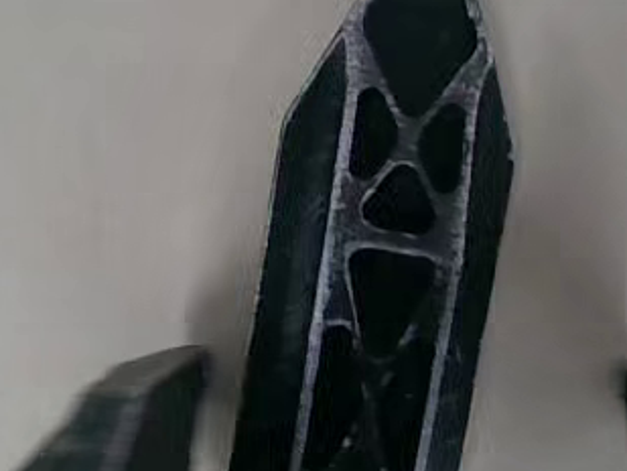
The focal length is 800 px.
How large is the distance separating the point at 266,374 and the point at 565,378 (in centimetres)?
4.0

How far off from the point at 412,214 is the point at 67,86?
45mm

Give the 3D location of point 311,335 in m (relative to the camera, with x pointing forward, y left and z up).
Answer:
(0.090, 0.000, -0.011)

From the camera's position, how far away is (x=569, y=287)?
3.95 inches

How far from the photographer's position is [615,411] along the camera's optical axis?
10.2 cm

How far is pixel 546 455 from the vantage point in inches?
3.99

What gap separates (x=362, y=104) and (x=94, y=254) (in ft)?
0.128

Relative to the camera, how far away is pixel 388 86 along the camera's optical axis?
88 mm

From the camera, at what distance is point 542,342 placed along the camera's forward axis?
101 millimetres

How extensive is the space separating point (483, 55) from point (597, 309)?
0.120ft

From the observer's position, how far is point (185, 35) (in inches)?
3.85

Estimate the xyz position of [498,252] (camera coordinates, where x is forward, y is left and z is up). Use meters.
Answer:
(0.093, -0.022, -0.002)

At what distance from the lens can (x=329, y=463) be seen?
0.293ft

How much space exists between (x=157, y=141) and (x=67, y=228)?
1.6 centimetres

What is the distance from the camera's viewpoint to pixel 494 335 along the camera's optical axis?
0.329 ft

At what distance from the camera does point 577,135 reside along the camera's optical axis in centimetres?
9.9

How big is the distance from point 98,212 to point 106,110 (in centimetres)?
1.2

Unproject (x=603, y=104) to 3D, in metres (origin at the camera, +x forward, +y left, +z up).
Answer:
(0.099, -0.037, 0.016)
